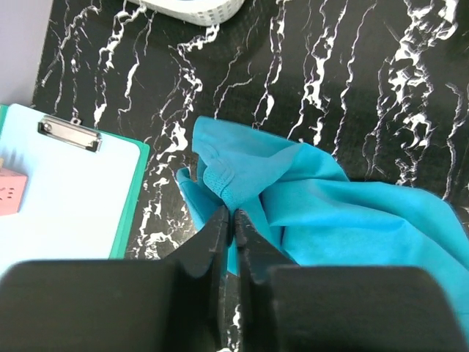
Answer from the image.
Toward the white basket at <202, 12>, does the mint-green clipboard at <119, 245> need to move up or down in the image?
=> up
quick one: does the mint-green clipboard at <119, 245> move right or left to get to the white basket at <202, 12>?
=> right
